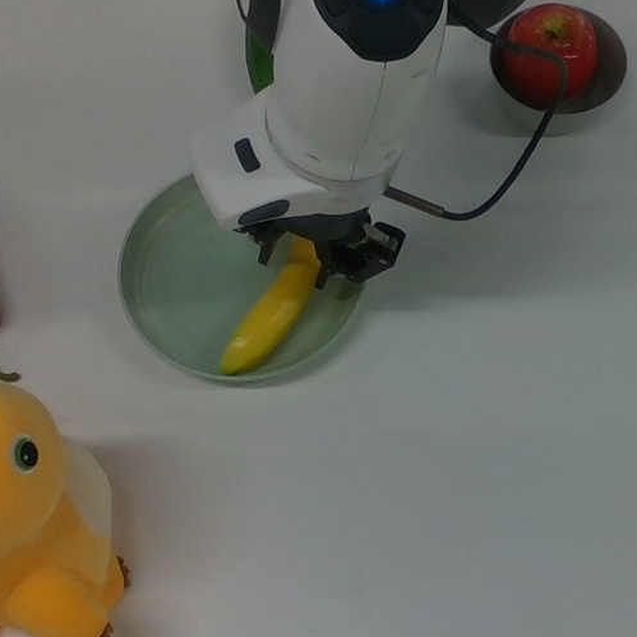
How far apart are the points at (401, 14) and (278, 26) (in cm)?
8.8
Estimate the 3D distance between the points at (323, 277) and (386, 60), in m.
0.317
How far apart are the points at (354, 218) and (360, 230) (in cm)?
4.1
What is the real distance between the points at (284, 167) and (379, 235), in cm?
14.3
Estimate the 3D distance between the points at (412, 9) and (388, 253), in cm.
26.0
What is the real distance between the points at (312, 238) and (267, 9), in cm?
17.7
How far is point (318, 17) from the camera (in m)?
0.557
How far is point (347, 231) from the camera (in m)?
0.759
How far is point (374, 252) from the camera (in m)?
0.810
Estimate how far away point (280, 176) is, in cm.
67.1
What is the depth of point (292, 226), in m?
0.745
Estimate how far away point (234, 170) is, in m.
0.674
